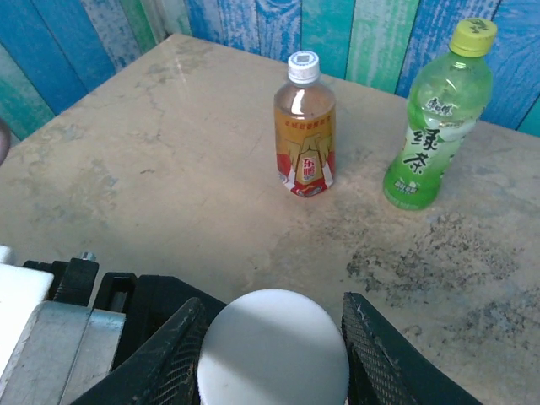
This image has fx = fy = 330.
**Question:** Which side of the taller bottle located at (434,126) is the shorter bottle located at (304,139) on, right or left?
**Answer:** Left.

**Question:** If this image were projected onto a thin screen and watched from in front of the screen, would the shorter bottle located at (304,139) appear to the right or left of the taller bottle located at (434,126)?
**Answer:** Left.

